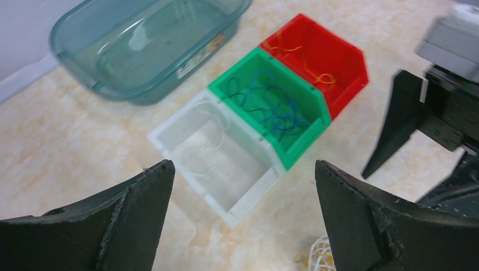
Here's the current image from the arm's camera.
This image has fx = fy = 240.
the red plastic bin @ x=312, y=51 lateral side vs the fingertips: Right
end effector to the red plastic bin axial: 36.2 cm
